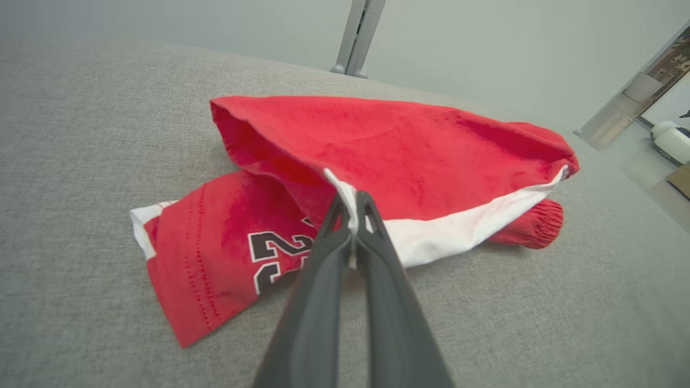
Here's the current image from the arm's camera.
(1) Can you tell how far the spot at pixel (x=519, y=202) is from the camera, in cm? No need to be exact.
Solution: 18 centimeters.
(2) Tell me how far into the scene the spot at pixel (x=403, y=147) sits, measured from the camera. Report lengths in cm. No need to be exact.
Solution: 18 centimeters.
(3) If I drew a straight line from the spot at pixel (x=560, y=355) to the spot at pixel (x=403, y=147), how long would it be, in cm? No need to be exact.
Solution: 17 centimeters.
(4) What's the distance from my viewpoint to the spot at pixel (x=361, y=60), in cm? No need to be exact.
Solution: 70 centimeters.
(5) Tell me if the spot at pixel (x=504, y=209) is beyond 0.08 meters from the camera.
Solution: Yes.
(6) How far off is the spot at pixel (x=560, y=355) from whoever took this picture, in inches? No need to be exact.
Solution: 6 inches.
